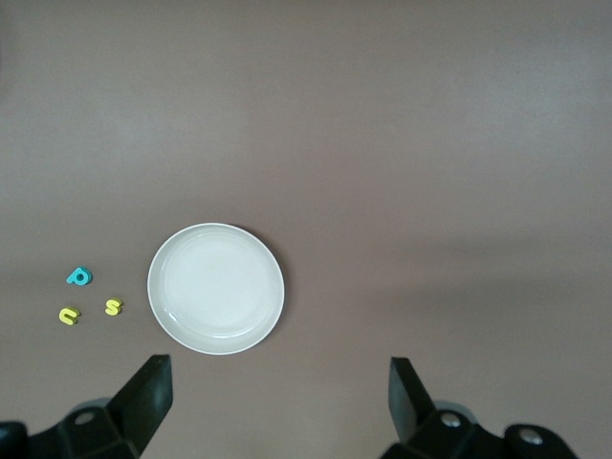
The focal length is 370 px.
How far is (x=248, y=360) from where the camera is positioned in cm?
57.5

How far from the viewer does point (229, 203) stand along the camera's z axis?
535mm

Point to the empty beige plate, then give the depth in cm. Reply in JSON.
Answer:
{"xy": [216, 289], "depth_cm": 55.2}

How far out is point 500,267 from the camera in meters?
0.542

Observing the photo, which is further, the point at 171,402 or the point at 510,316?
the point at 510,316

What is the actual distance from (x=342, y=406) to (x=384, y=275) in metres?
0.224

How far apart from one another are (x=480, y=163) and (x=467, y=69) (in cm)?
13.0

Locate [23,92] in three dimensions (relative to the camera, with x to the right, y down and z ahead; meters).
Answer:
(-0.401, -0.195, 0.516)

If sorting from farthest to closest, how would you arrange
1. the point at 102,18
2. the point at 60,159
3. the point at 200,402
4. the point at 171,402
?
the point at 200,402 > the point at 60,159 > the point at 102,18 > the point at 171,402

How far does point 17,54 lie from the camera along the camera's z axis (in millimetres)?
508

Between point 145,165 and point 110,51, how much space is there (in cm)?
16.1

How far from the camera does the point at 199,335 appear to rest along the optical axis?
0.560m

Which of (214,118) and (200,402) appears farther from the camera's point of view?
(200,402)

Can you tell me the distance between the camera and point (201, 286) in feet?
1.810

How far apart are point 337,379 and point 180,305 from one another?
0.876 ft

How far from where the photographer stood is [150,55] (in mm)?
504

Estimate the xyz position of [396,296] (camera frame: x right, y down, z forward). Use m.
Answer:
(0.132, 0.099, 0.553)

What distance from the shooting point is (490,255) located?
54.0 centimetres
